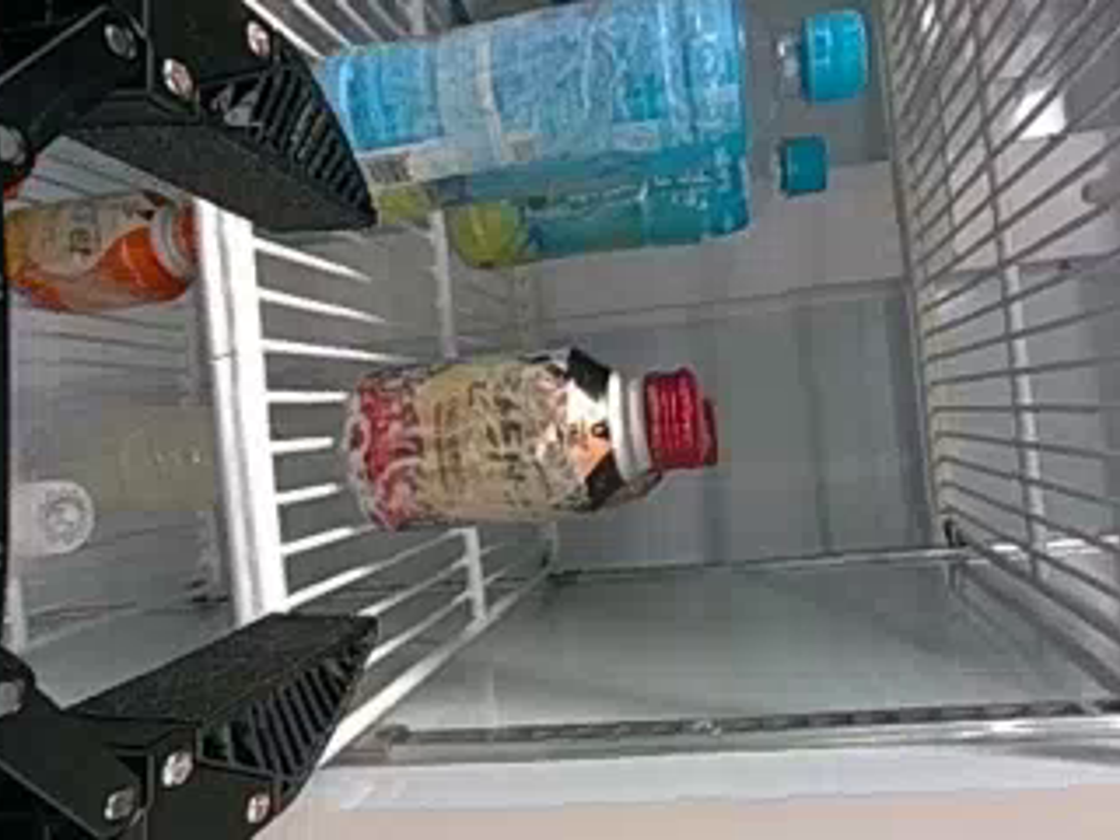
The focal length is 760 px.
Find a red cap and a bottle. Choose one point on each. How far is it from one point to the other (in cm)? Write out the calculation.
Red cap: pixel (677, 407), depth: about 27.9 cm
Bottle: pixel (505, 439), depth: about 27.0 cm
Offset in the image plane: about 6.2 cm
Depth offset = 27.9 - 27.0 = 0.9 cm
Distance = sqrt(offset in the image plane^2 + depth offset^2) = sqrt(6.2^2 + 0.9^2) = 6.3 cm
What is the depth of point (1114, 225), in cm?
51.0
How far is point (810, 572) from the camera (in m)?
0.496
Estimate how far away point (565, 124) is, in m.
0.270
